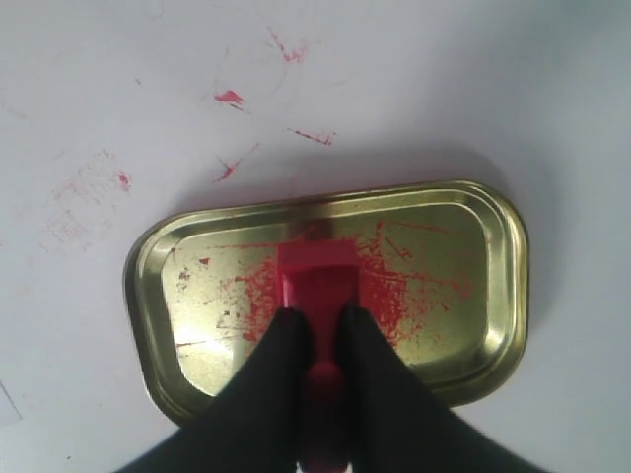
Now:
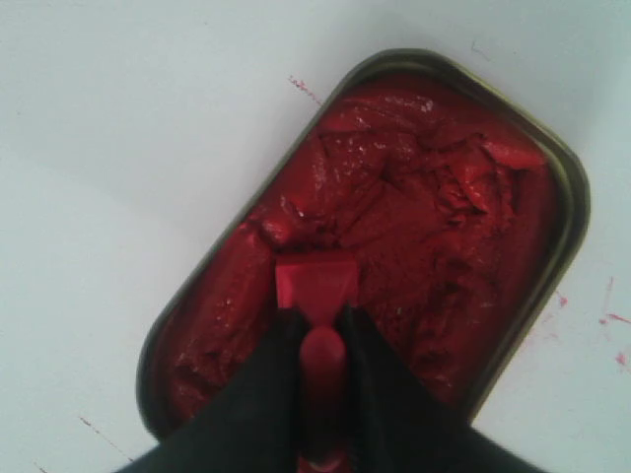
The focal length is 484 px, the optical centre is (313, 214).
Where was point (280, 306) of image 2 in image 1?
on the gripper
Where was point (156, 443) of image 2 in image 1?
on the gripper
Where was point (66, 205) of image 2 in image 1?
out of view
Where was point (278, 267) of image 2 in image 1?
moved
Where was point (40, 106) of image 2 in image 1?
out of view
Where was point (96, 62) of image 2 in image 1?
out of view
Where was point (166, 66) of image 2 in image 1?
out of view
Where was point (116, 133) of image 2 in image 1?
out of view
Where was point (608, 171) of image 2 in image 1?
out of view
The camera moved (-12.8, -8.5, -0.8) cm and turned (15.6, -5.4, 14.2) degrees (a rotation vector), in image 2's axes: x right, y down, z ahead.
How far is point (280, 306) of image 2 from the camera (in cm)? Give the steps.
In image 1: it moves with the camera, so can't triangulate
Depth ≈ 11.4 cm
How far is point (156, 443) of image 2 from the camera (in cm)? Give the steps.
In image 1: it moves with the camera, so can't triangulate
Depth ≈ 16.9 cm
